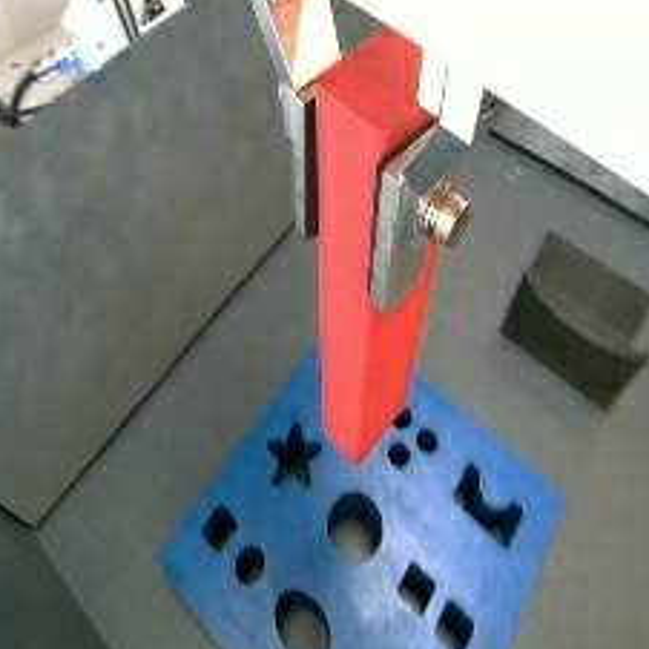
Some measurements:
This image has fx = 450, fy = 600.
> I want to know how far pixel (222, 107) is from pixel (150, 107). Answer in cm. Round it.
~8 cm
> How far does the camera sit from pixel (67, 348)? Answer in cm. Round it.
~40 cm
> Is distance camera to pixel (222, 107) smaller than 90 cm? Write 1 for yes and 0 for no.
1
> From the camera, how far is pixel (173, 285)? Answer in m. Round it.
~0.46 m
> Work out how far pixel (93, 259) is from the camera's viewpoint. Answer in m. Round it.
~0.41 m
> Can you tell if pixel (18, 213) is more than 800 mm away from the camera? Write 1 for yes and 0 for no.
0
